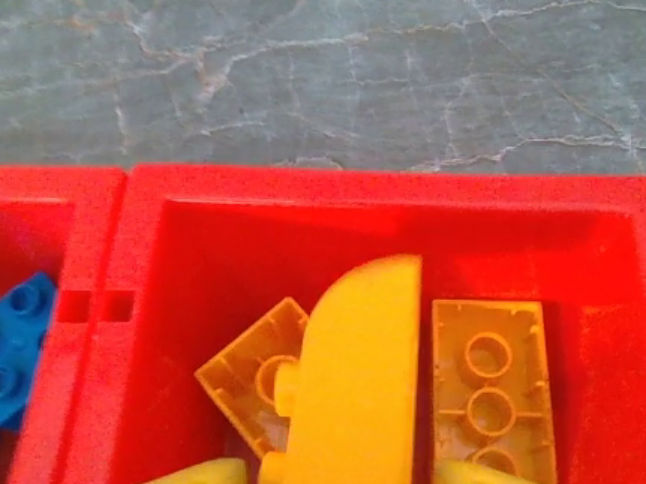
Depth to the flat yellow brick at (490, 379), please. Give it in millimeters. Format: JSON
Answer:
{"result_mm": 153}
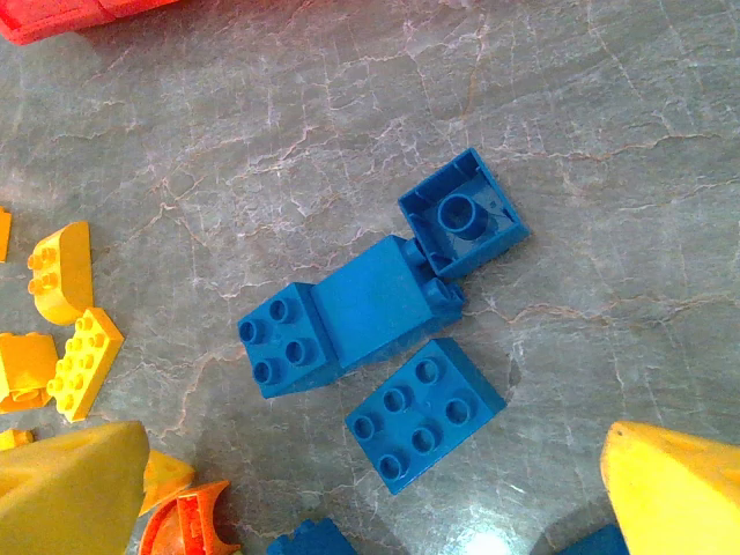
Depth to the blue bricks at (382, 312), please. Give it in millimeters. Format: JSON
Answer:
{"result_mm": 150}
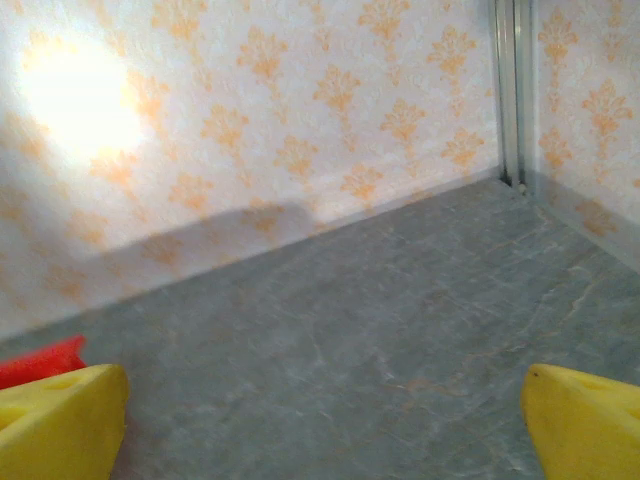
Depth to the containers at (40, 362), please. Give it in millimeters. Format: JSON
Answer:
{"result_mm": 319}
